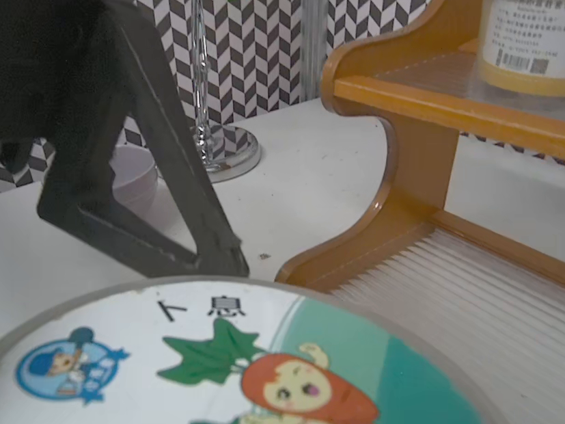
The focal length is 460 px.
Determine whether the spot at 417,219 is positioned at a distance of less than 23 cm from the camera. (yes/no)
no
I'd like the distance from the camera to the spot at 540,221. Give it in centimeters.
I'd estimate 49.2 cm.
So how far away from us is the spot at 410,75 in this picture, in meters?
Maybe 0.318 m.
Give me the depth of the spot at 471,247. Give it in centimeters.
It's roughly 43.0 cm from the lens.
